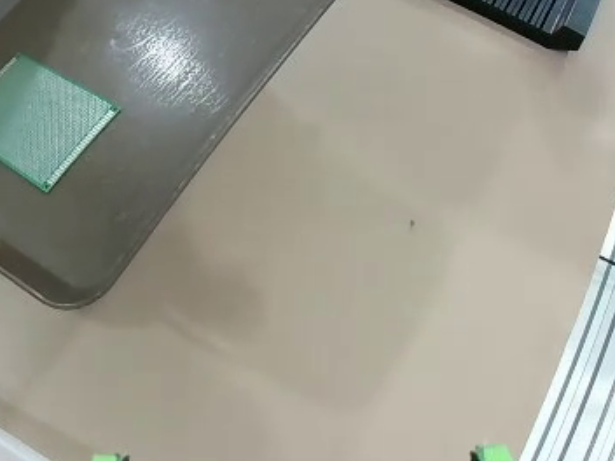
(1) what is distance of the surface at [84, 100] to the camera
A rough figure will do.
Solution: 18 inches.
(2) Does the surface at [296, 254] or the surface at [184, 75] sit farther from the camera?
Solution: The surface at [296, 254].
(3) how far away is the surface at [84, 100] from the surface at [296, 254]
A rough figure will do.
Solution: 9 inches.
